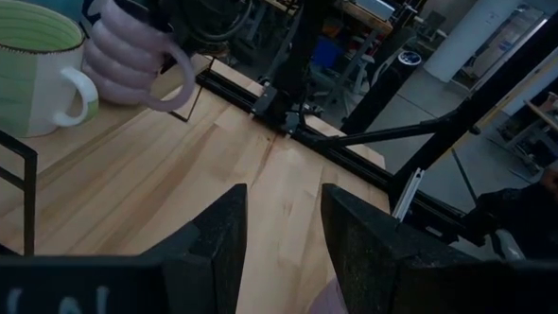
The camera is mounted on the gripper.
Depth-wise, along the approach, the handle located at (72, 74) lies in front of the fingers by 16.5 cm.
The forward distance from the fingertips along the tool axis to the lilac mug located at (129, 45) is 24.2 cm.
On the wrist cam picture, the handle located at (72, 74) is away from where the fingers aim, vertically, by 2.5 cm up.
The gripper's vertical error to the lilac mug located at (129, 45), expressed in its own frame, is 4.6 cm up.
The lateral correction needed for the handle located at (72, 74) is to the left.
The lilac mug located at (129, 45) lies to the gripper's left.
